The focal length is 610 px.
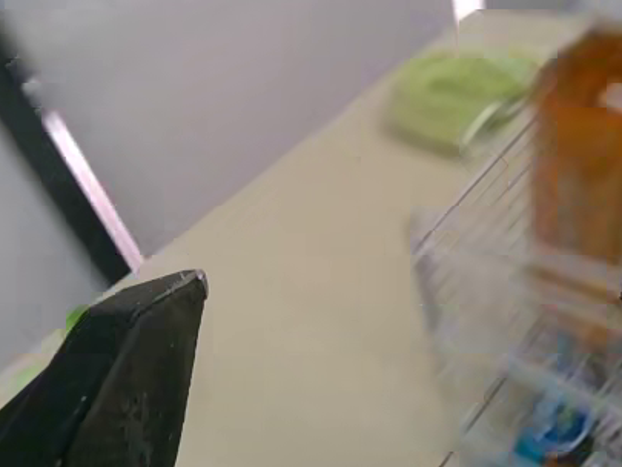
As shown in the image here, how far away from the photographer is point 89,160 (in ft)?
2.45

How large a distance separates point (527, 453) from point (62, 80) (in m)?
0.62

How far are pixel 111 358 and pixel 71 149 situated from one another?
0.71 metres

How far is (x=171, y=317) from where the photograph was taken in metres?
0.09

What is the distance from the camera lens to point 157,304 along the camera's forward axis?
0.265 ft

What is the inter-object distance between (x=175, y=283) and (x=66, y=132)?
2.245 feet

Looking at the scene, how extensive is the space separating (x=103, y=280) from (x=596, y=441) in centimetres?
63.6

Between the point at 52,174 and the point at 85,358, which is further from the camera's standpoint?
the point at 52,174

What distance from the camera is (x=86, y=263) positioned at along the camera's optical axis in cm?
76.8

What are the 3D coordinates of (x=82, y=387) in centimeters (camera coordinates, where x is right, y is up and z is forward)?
(-2.4, -1.6, 6.5)

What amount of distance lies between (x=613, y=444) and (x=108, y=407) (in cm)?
30.4

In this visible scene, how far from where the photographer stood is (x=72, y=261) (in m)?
0.76

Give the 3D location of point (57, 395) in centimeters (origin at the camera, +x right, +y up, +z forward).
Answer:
(-2.6, -1.7, 6.5)

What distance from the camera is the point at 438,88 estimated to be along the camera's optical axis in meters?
0.66

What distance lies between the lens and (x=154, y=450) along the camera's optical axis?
0.251 ft

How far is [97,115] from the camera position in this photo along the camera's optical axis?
2.407ft

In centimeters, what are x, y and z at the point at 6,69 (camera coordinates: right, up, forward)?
(-30.9, 16.7, 63.7)

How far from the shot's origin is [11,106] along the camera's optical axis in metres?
0.65
